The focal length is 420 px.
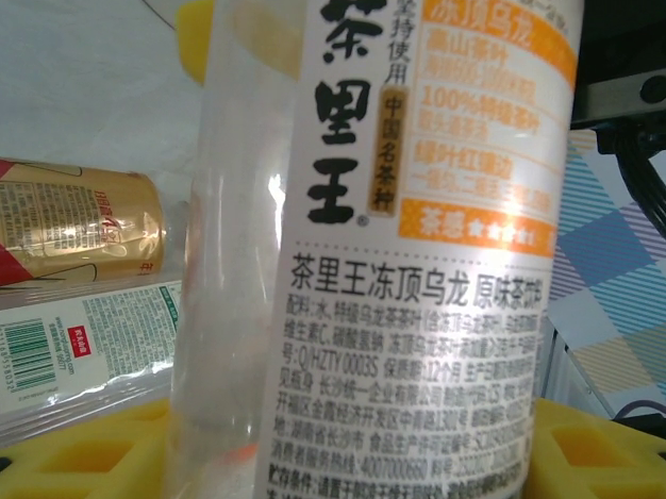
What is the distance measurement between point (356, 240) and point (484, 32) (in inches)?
1.24

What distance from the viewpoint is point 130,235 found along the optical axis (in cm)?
20.2

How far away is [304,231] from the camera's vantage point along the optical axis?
5.6 cm

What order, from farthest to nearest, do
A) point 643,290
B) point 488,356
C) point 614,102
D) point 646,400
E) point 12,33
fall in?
point 646,400 > point 643,290 > point 12,33 > point 614,102 > point 488,356

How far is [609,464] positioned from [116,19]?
423 millimetres

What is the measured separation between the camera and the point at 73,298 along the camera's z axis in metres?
0.170

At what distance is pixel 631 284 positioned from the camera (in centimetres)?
58.3

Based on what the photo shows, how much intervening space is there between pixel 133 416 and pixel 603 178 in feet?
2.073

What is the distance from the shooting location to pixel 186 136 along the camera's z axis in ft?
1.108

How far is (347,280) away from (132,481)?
47 millimetres

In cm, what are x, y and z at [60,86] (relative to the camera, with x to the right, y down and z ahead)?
(-18.8, -11.2, 28.2)

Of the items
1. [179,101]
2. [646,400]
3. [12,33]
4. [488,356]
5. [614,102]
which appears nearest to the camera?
[488,356]

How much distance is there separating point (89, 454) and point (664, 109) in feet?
0.440

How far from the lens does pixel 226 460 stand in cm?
6.2

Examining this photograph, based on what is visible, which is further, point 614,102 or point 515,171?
point 614,102

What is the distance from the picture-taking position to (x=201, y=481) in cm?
6.4

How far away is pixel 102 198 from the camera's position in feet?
0.648

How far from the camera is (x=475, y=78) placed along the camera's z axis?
54mm

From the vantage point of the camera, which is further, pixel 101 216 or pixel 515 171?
pixel 101 216

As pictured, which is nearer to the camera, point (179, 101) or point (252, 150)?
point (252, 150)

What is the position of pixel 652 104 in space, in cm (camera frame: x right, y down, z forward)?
(7.3, -3.3, 9.6)

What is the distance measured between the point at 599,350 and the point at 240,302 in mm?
728

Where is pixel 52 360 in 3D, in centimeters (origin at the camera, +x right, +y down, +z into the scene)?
(-10.6, 4.2, 15.4)
